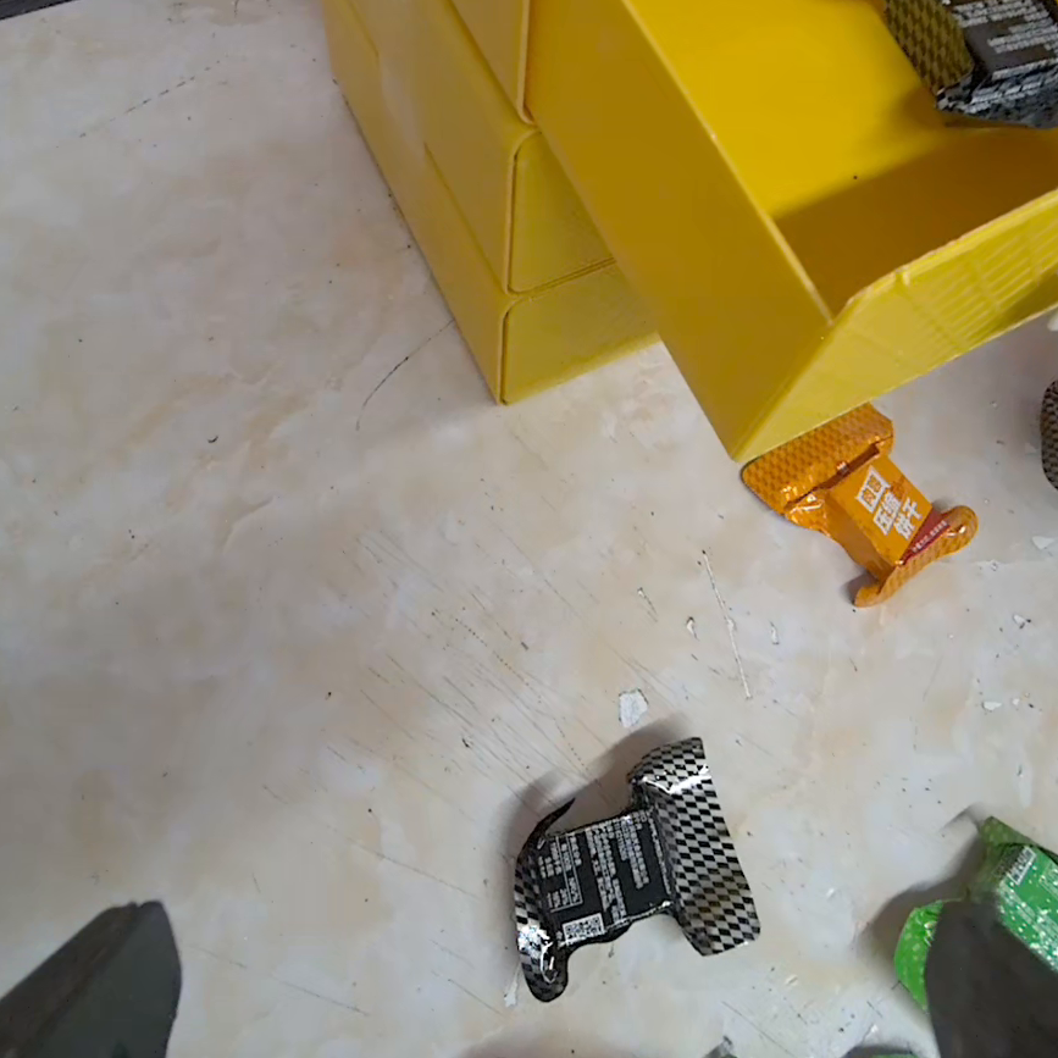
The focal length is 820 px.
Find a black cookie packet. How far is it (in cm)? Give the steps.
Pixel: (640, 864)
Opposite edges: (514, 905), (728, 837)
Size in the image = √((728 - 514)² + (905 - 837)²) = 225 px
Real size ≈ 7.9 cm
Depth = focal length · real size / size in the image = 820 · 7.9 / 225 = 28.8 cm
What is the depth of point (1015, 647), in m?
0.34
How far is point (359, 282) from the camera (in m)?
0.38
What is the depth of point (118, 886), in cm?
28.0
